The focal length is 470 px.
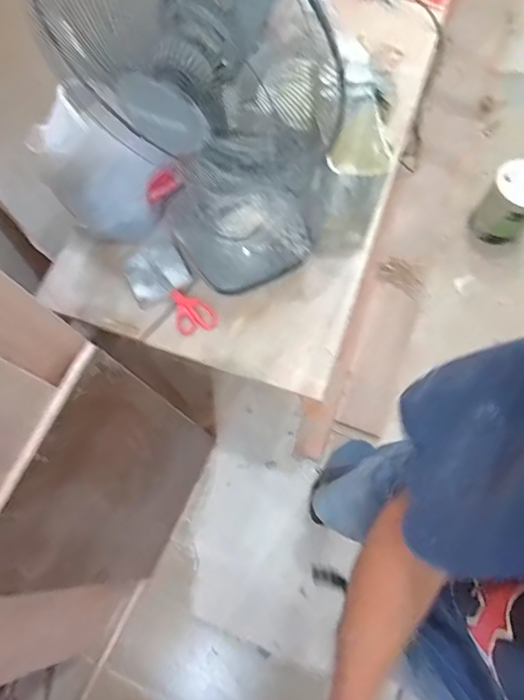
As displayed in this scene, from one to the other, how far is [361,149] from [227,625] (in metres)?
1.247

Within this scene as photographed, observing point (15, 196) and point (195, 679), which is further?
point (195, 679)

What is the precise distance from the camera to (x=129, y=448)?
99.3 centimetres

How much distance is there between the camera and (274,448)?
4.720 feet

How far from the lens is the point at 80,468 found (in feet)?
2.897

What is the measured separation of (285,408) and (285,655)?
662mm

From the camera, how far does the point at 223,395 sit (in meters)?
1.488

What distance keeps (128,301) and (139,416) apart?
23.7 centimetres

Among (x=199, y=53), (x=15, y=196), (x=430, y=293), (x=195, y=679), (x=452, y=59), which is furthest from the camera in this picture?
(x=452, y=59)

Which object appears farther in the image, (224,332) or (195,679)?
(195,679)

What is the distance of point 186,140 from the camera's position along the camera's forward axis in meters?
0.595

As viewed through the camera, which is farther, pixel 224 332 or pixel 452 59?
pixel 452 59

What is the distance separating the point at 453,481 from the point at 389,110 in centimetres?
102.2

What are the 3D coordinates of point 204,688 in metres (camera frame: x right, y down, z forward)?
(-0.153, 0.898, 1.262)

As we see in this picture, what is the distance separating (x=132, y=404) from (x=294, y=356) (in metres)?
0.335

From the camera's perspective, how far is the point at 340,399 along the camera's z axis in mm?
1433

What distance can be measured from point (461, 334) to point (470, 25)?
1153mm

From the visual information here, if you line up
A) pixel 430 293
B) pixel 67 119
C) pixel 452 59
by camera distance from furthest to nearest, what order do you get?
pixel 452 59 > pixel 430 293 > pixel 67 119

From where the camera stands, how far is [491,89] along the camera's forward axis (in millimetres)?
1846

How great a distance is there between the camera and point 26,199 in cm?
106.7

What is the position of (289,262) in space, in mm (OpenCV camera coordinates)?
(55, -177, 957)

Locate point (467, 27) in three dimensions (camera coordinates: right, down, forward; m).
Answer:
(0.754, -1.181, 1.738)

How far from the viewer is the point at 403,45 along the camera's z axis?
48.66 inches
